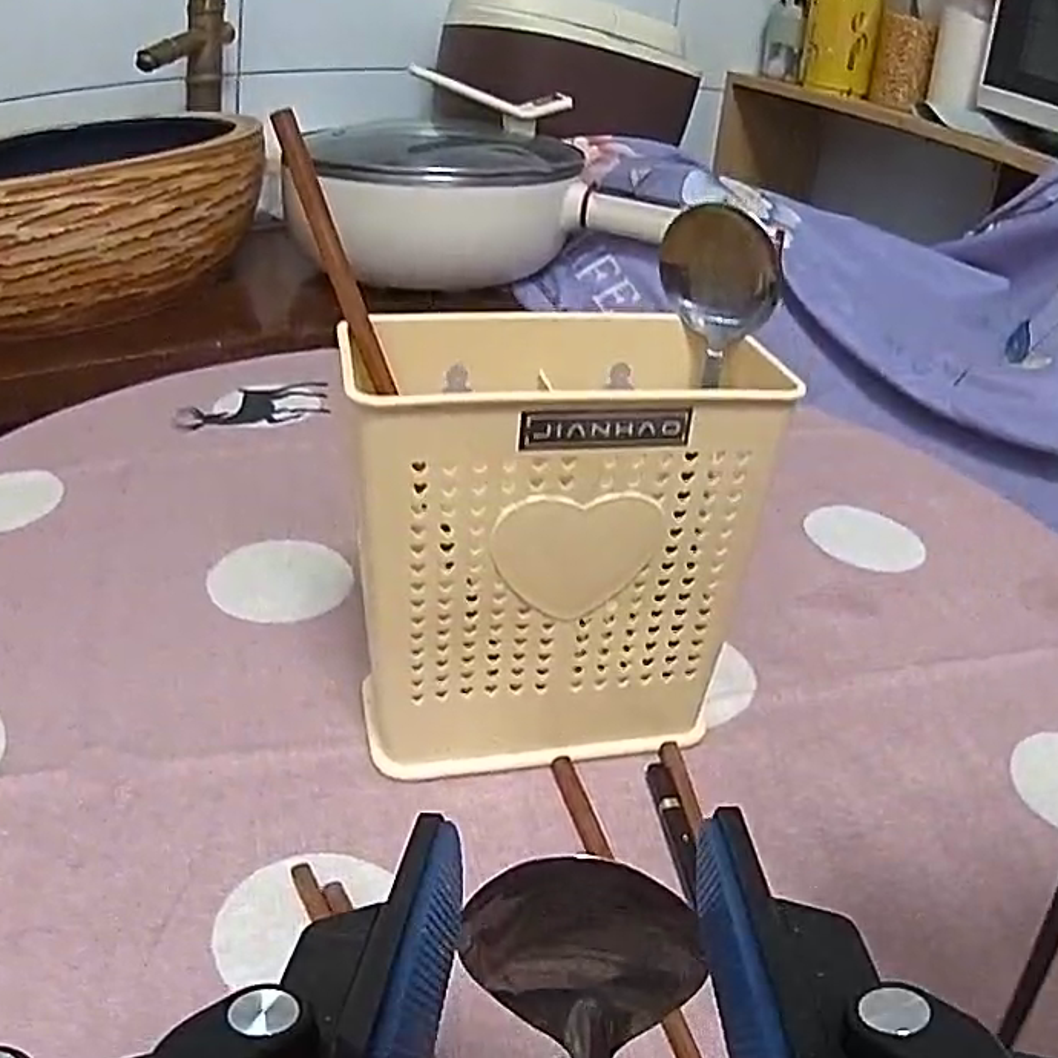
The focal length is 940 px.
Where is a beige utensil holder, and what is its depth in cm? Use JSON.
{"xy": [555, 520], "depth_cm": 29.0}
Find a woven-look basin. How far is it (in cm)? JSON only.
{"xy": [52, 229], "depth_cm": 59.2}
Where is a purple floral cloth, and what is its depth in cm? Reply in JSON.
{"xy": [1032, 347], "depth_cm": 79.0}
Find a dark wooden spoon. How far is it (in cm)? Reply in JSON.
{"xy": [572, 942], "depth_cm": 11.5}
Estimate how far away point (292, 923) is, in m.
0.284
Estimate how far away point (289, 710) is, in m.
0.365
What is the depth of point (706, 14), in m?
1.155
